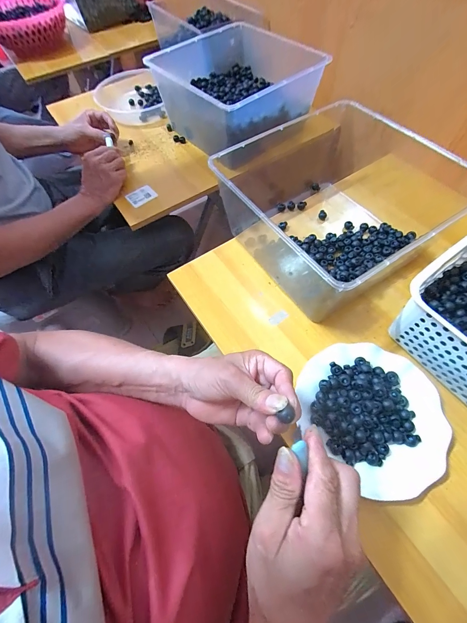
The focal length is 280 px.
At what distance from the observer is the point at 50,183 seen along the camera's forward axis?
701 millimetres

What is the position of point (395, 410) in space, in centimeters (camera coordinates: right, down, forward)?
(20.8, 12.6, 35.6)

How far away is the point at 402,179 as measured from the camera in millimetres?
605

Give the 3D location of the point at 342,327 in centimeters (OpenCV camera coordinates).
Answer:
(17.3, 2.5, 44.0)

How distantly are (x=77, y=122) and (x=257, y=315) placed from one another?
603mm

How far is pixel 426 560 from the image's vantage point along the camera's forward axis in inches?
12.05

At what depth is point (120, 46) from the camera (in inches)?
42.13

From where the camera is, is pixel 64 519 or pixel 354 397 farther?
pixel 354 397

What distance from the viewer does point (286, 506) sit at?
8.25 inches

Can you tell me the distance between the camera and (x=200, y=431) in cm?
35.5

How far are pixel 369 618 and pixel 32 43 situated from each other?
190.8cm

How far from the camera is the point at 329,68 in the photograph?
641 millimetres

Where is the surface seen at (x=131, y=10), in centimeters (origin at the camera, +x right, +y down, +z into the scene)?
(-39.0, -115.5, 106.4)

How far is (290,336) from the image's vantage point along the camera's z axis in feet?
1.42

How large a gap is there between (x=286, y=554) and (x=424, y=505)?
0.24 m

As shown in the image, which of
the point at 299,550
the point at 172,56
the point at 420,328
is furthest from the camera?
the point at 172,56

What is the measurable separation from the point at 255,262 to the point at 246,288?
0.184 ft

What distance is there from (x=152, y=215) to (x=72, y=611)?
57.1cm

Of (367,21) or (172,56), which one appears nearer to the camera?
(367,21)

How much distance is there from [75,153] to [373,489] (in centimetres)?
88.5

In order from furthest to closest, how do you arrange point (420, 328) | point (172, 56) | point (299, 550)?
point (172, 56)
point (420, 328)
point (299, 550)

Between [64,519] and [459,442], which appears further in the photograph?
[459,442]

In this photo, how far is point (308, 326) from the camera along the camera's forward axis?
1.454 feet
